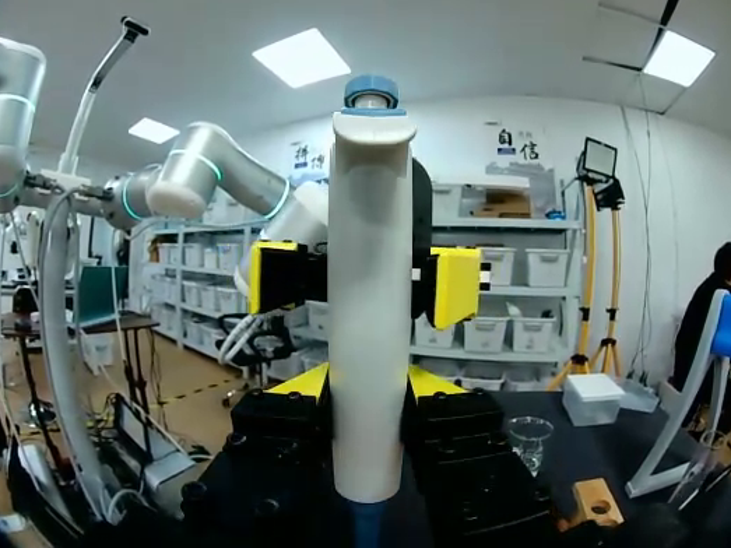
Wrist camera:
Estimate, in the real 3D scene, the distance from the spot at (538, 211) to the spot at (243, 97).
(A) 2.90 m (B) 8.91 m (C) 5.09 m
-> (A) 2.90 m
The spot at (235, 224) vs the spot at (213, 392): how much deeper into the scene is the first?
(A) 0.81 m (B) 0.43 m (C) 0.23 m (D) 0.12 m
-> (B) 0.43 m
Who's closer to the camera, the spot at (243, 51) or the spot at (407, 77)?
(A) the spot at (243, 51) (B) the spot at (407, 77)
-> (A) the spot at (243, 51)
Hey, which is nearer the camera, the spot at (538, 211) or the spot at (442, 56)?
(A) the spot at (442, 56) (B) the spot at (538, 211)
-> (A) the spot at (442, 56)
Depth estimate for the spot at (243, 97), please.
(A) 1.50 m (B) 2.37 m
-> (B) 2.37 m
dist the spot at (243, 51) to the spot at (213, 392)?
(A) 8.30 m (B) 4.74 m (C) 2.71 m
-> (C) 2.71 m
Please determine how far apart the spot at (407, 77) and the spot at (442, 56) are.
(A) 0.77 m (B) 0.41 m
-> (B) 0.41 m
